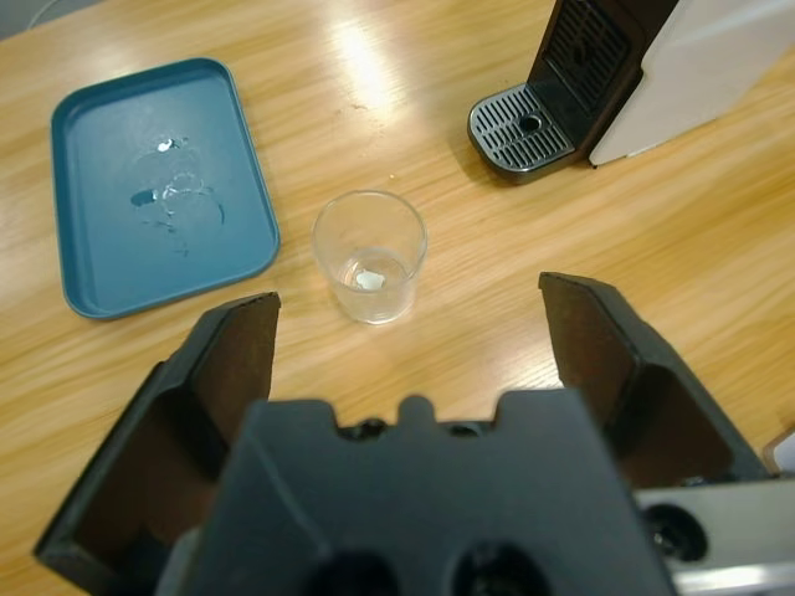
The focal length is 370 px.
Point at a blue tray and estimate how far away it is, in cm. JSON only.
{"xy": [164, 211], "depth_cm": 31.6}
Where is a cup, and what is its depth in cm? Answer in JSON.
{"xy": [368, 232], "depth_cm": 28.6}
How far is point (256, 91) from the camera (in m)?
0.356
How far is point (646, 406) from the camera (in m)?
0.079
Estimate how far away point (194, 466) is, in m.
0.080
